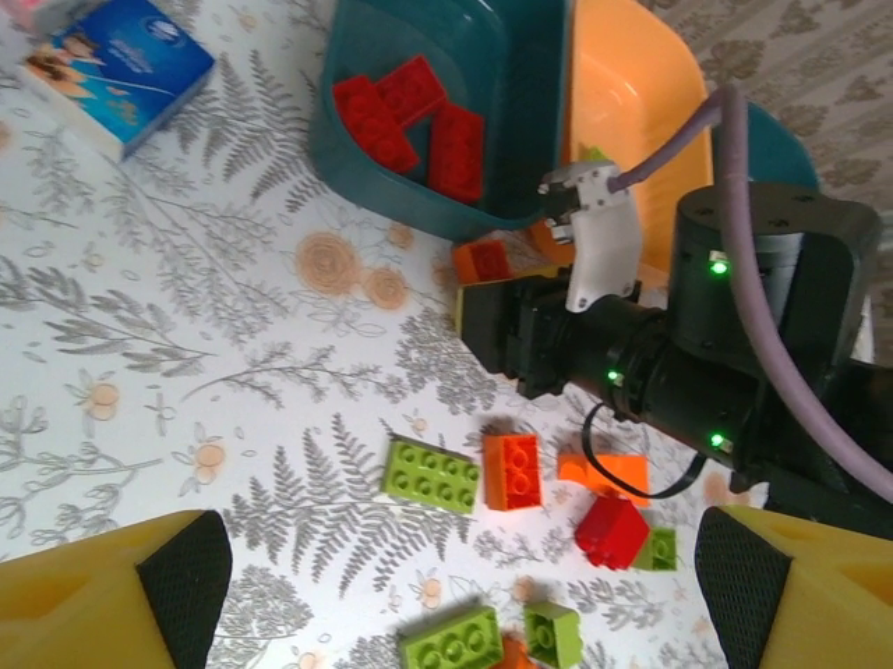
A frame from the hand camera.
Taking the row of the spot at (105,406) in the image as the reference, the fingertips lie below it.
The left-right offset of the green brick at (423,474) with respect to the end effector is 2.0 cm left.
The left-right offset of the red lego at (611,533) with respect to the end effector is 11.0 cm right.
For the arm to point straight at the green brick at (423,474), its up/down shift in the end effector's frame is 15.0 cm down.
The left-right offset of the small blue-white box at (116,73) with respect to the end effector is 16.6 cm left.
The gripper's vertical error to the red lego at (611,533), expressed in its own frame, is 21.9 cm down.
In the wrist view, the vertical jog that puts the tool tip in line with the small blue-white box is 7.3 cm up.
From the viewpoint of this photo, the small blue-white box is 26.2 cm away.
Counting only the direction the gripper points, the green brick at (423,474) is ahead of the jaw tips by 19.3 cm.
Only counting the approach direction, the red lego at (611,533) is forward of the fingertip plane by 21.2 cm.
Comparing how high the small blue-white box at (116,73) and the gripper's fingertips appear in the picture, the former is higher.
